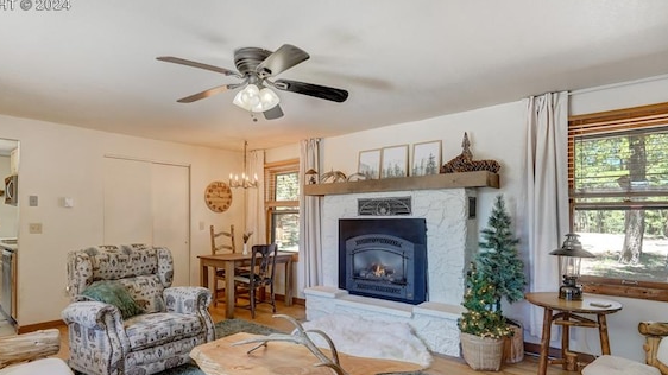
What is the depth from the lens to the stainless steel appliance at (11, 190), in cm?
466.8
